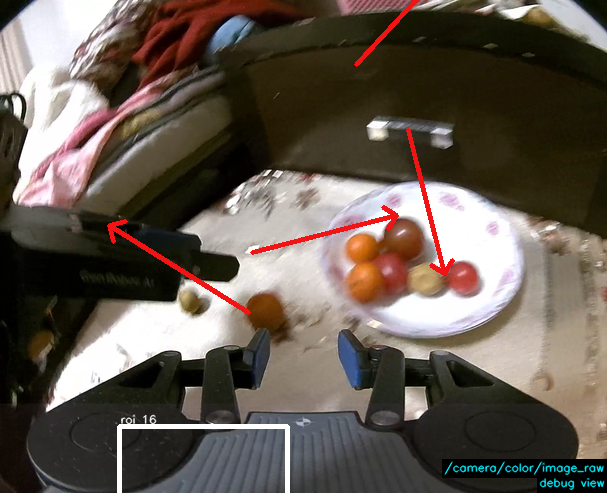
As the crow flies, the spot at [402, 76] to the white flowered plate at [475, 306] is 230 mm.
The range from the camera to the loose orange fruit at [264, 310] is 229 mm.
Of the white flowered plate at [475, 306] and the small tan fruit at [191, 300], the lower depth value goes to the white flowered plate.
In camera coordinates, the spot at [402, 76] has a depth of 225 mm.
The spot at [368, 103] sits 271 mm from the camera.
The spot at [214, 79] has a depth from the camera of 356 mm.
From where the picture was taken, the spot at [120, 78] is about 422 mm away.
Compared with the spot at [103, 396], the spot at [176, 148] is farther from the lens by 296 mm.
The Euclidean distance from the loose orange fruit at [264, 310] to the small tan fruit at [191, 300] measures 89 mm.
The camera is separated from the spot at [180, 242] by 192 mm.
